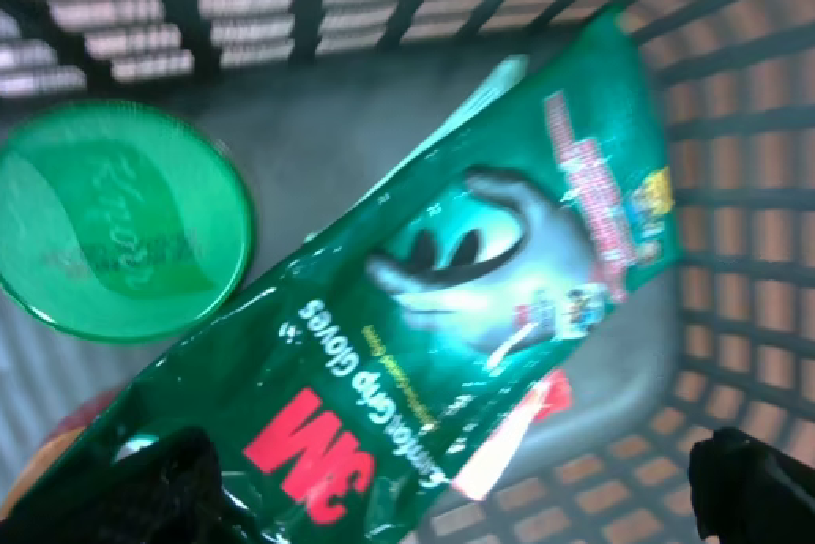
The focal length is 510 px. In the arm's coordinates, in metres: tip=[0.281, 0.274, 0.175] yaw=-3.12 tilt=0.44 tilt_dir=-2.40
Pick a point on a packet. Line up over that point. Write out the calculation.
Packet: pixel (352, 376)
Spot straight below the gripper: (371, 320)
Error right in the image ≈ -0.007 m
Error up in the image ≈ -0.021 m
Image right, in the arm's axes = (cos(yaw), sin(yaw)) = (cos(-3.12), sin(-3.12)) = (-1.000, -0.022)
Image up, in the arm's axes = (-sin(yaw), cos(yaw)) = (0.022, -1.000)
Move = error right × image right + error up × image up = -0.007 × (-1.000, -0.022) + (-0.021) × (0.022, -1.000) = (0.007, 0.021) m
Target = tip + move = (0.281, 0.274) + (0.007, 0.021) = (0.288, 0.295) m
Distance to move = √(0.007² + 0.021²) = 0.022 m
Already lined up (within 0.02 m)? 0.022 ≥ 0.02, so no
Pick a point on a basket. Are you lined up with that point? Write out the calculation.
Basket: pixel (793, 341)
Spot straight below the gripper: (371, 320)
Error right in the image ≈ 0.193 m
Error up in the image ≈ -0.022 m
Image right, in the arm's axes = (cos(yaw), sin(yaw)) = (cos(-3.12), sin(-3.12)) = (-1.000, -0.022)
Image up, in the arm's axes = (-sin(yaw), cos(yaw)) = (0.022, -1.000)
Move = error right × image right + error up × image up = 0.193 × (-1.000, -0.022) + (-0.022) × (0.022, -1.000) = (-0.193, 0.018) m
Target = tip + move = (0.281, 0.274) + (-0.193, 0.018) = (0.088, 0.292) m
Distance to move = √((-0.193)² + 0.018²) = 0.194 m
Lined up (within 0.02 m)? 0.194 ≥ 0.02, so no
